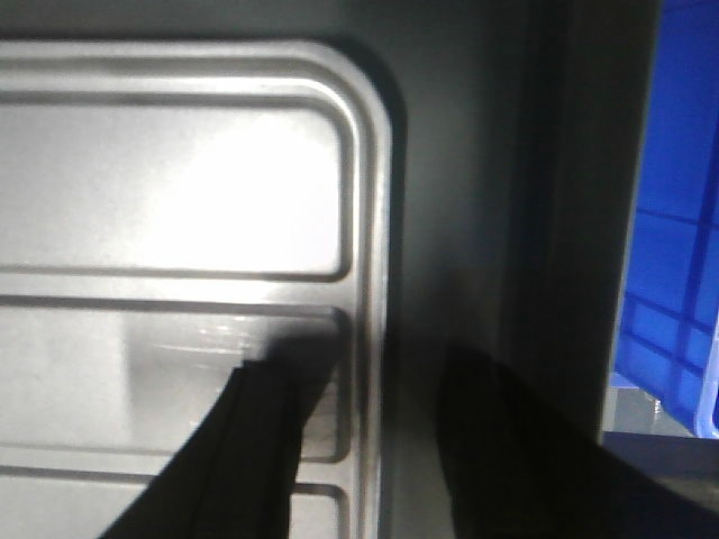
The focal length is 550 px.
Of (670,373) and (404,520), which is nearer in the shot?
(404,520)

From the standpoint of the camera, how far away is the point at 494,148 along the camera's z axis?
0.351ft

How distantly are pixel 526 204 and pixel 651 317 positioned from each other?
0.36 m

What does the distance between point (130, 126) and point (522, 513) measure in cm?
9.8

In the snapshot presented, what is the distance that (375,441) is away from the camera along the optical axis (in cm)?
12.1

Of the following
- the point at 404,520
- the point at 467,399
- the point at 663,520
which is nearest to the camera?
the point at 663,520

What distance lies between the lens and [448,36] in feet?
0.34

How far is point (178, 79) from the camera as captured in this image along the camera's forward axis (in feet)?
0.34

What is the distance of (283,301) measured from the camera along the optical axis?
0.373 feet

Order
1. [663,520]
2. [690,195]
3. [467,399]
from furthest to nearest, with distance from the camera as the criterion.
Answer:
1. [690,195]
2. [467,399]
3. [663,520]

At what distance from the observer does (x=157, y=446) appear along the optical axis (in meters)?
0.13

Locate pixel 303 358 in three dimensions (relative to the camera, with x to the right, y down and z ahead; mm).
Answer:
(-11, 22, 114)

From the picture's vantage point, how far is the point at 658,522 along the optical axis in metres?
0.06

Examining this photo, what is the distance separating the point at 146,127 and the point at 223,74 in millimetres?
21

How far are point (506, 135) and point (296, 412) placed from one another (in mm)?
66

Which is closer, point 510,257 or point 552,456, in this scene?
point 552,456

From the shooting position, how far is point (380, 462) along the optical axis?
0.403 ft

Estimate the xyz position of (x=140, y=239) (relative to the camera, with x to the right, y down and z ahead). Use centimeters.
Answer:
(-4.6, -0.2, 11.9)

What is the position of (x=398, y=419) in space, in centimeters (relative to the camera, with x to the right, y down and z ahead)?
(0.8, 3.6, 11.9)

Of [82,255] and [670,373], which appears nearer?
[82,255]

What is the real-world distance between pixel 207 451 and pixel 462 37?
8.2 cm

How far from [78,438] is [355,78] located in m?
0.10

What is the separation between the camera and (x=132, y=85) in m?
0.11
